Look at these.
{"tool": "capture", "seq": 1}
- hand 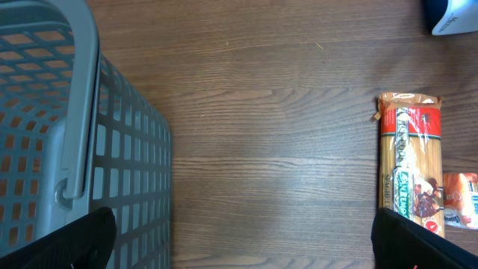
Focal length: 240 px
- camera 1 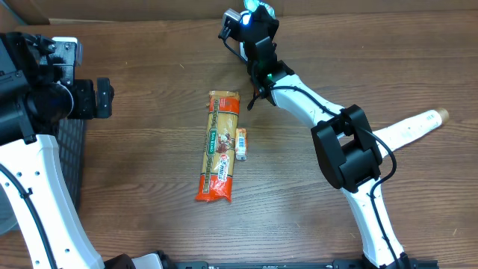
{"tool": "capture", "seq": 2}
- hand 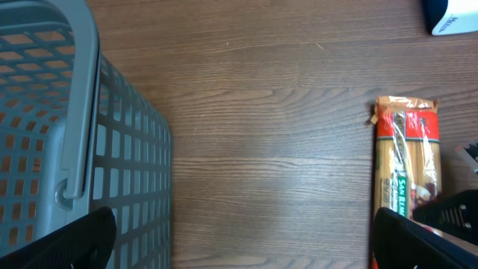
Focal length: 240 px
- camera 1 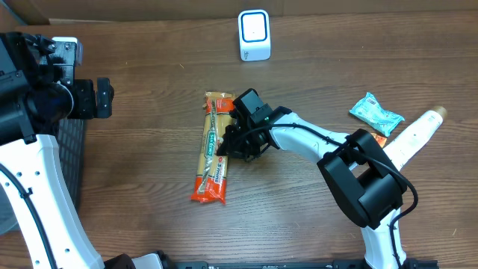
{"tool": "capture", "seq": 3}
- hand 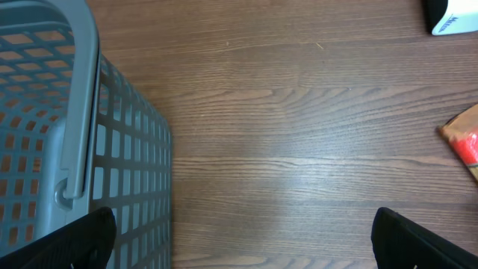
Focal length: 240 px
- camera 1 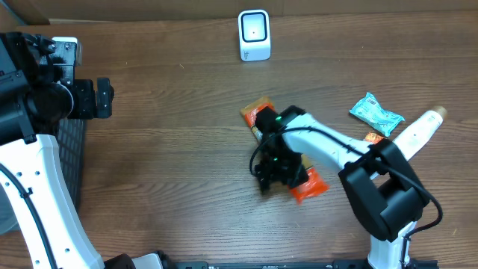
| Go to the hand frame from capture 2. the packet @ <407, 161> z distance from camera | 0.365 m |
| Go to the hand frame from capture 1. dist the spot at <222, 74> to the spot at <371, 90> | 0.268 m |
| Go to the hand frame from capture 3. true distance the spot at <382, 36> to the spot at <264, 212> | 0.379 m |
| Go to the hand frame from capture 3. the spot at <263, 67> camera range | 0.453 m |
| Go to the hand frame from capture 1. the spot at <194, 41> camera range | 0.481 m |
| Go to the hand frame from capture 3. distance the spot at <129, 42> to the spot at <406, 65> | 0.532 m |
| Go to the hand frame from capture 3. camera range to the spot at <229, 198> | 0.420 m |
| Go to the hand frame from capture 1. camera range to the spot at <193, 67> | 0.471 m |
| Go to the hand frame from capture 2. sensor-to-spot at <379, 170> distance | 0.384 m |
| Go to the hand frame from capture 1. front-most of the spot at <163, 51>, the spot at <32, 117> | the spot at <32, 117> |
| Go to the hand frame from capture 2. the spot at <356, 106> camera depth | 0.420 m |
